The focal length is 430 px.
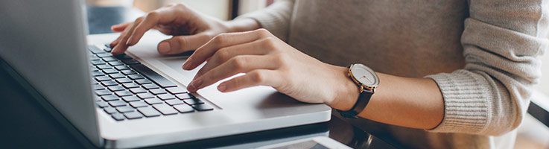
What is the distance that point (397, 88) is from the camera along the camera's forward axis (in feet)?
1.89

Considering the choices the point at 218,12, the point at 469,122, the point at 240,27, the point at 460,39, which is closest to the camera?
the point at 469,122

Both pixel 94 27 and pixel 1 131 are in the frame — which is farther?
pixel 94 27

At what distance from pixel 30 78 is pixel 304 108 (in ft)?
1.02

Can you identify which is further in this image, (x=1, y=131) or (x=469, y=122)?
(x=469, y=122)

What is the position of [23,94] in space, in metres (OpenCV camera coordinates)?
(-0.28, 0.02, 0.48)

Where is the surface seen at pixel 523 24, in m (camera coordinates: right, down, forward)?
(0.35, -0.07, 0.59)

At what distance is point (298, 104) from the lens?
47cm

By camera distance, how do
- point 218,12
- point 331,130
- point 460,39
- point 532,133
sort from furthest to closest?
1. point 218,12
2. point 532,133
3. point 460,39
4. point 331,130

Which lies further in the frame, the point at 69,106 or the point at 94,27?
the point at 94,27

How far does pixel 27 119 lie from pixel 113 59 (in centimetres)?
21

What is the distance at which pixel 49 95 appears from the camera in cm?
43

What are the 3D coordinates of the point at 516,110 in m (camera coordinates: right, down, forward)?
(0.35, 0.05, 0.61)

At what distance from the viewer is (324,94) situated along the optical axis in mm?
479

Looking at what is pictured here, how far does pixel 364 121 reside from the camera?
2.57 feet

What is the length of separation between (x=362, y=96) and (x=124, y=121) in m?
0.28

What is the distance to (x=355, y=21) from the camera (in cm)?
87

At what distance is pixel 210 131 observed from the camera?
38 centimetres

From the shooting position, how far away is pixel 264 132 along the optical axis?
428mm

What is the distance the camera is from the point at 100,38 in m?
0.75

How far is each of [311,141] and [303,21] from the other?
23.5 inches

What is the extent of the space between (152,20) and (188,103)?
0.29 metres

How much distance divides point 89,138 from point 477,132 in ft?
1.73
